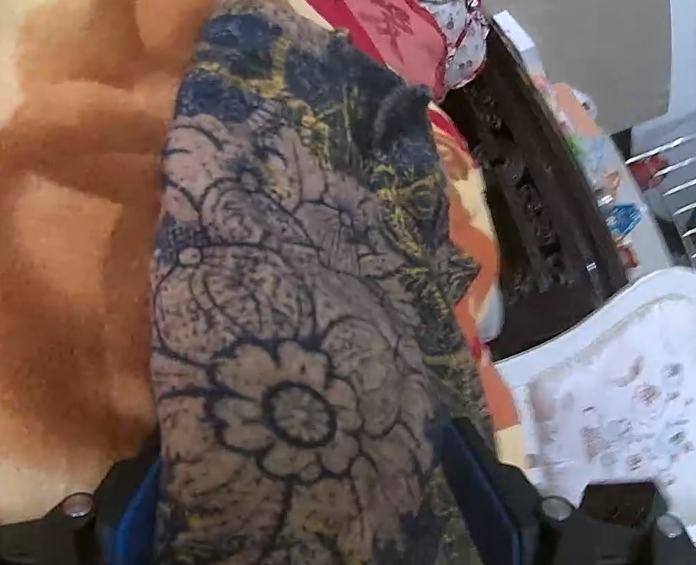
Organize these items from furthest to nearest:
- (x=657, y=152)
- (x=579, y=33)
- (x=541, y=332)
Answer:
(x=657, y=152) → (x=579, y=33) → (x=541, y=332)

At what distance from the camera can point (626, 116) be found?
169.4 centimetres

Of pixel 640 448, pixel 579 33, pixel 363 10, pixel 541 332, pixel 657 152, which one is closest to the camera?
pixel 640 448

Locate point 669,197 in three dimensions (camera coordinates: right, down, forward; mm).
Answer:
(1928, -535, 1952)

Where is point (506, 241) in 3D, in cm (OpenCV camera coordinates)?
(41.7, -11.0, 105.4)

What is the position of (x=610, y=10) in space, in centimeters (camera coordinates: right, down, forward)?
(100.3, -103.3, 111.2)

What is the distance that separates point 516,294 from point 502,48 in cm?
76.7

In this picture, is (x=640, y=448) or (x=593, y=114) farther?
(x=593, y=114)

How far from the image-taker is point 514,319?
1.00 metres

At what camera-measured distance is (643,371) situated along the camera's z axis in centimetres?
56.9

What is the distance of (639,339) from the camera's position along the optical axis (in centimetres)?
58.8

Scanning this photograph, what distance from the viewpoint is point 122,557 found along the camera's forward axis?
58 millimetres

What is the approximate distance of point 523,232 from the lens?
3.383 feet

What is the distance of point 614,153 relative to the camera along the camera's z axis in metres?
1.58

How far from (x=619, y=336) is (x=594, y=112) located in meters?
1.28

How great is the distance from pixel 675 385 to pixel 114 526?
0.77 meters

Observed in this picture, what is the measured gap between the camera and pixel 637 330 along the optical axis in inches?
23.37

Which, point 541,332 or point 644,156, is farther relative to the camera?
point 644,156

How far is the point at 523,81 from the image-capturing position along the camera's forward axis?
1.07 m

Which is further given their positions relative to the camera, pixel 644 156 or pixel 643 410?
pixel 644 156

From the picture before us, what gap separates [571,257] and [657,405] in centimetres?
47.0

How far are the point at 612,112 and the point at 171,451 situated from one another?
7.406 feet

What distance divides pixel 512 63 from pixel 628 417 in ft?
3.37
